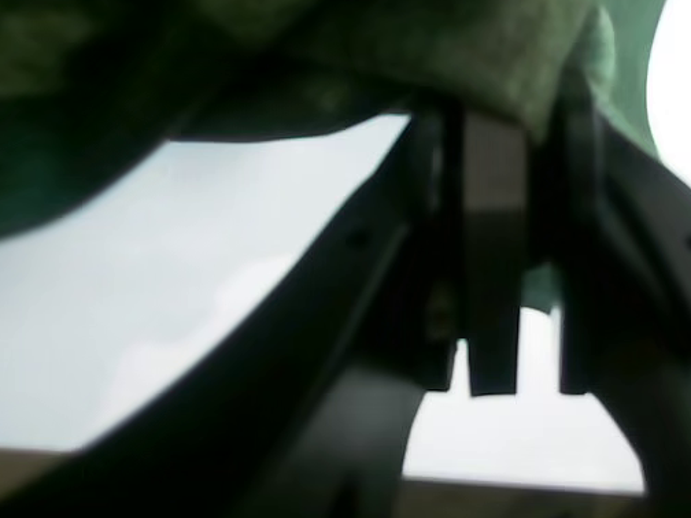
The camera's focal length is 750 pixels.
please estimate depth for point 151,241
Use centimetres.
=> 19.9 cm
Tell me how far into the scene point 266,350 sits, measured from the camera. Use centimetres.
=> 7.1 cm
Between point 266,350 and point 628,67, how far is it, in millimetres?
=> 159 mm
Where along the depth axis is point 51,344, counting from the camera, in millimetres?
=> 213 mm
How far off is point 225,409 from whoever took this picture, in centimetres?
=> 6.6 cm
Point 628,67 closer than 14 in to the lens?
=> Yep
